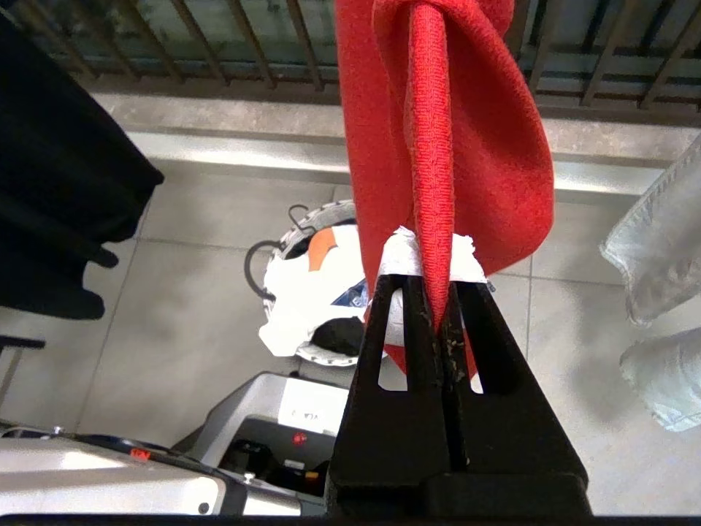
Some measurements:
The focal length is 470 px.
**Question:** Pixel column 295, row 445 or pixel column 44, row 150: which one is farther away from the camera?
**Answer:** pixel column 295, row 445

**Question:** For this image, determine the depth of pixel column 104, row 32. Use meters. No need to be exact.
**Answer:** ~1.2 meters

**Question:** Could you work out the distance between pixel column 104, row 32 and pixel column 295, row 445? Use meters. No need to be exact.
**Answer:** ~1.1 meters

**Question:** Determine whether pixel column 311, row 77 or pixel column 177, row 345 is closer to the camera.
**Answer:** pixel column 311, row 77

